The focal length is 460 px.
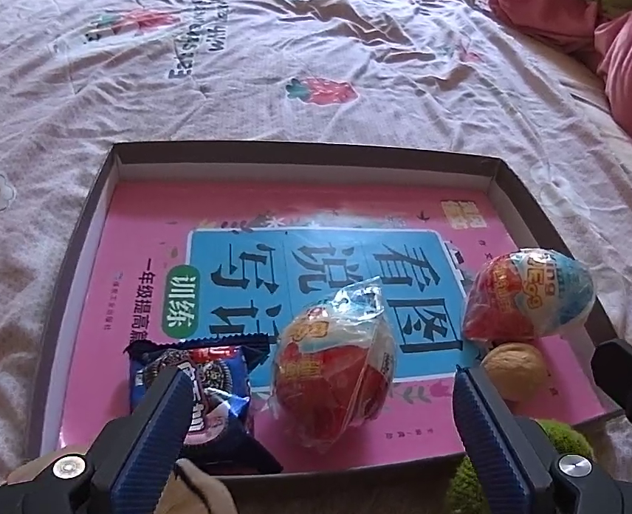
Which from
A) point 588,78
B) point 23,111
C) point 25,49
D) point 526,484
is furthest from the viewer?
point 588,78

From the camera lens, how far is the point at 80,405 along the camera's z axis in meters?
0.185

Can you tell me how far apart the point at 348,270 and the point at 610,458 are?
195 mm

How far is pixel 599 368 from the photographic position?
0.423ft

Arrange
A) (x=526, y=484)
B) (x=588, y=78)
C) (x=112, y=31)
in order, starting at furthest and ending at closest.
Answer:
1. (x=588, y=78)
2. (x=112, y=31)
3. (x=526, y=484)

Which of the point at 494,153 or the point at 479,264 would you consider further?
the point at 494,153

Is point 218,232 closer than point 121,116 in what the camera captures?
Yes

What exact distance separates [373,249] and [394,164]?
8.2 cm

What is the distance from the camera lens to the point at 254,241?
0.279 m

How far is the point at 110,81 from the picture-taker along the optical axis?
1.251 ft

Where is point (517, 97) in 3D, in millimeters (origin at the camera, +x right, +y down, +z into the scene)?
(254, -203, 513)

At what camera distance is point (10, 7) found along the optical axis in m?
0.480

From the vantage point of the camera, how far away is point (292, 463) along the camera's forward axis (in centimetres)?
18.5

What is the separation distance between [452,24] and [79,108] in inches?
23.51

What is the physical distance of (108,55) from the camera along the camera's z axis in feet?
1.356

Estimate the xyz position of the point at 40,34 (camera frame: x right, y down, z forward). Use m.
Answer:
(-0.335, -0.267, 0.430)

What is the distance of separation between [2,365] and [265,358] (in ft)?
0.465

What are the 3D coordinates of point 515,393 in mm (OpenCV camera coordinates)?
(98, 68, 203)

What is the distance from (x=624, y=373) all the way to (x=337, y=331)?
4.24 inches

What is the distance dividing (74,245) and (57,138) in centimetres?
14.6

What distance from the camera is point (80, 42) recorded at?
0.428 metres

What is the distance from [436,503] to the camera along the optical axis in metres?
0.181

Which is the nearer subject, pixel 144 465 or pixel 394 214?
pixel 144 465
